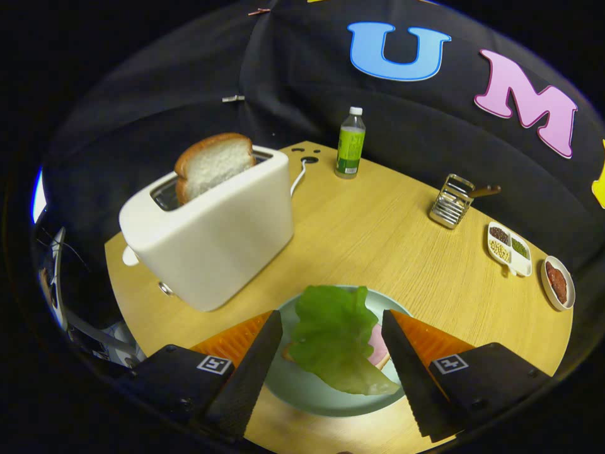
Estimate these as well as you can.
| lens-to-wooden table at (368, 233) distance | 37.2 cm |
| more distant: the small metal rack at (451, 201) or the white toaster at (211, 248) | The small metal rack |
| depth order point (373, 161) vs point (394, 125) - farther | Point (373, 161) |
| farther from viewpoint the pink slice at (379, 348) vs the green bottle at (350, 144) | The green bottle |
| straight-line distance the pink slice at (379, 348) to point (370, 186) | 43.3 cm |
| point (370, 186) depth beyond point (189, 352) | 43.2 cm |
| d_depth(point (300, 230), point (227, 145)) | 18.0 cm |
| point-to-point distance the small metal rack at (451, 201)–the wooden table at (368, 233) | 21.0 cm |
